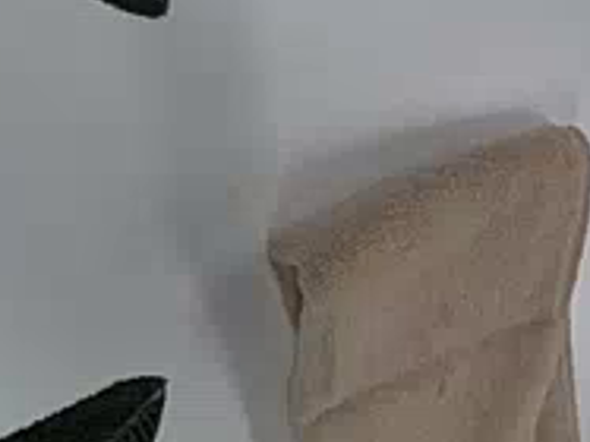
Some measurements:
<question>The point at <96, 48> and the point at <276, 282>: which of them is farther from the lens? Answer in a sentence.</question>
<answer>The point at <276, 282>, it's more distant.</answer>
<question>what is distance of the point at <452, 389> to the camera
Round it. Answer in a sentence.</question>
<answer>That's 37 centimeters.</answer>
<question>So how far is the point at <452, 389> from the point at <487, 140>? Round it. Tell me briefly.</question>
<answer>Roughly 14 centimeters in a straight line.</answer>
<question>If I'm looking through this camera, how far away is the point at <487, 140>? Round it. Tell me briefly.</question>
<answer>Maybe 34 centimeters.</answer>
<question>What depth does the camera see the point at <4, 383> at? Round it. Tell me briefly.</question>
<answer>29 centimeters or so.</answer>
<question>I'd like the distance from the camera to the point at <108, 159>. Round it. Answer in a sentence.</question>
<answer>Its depth is about 28 centimeters.</answer>
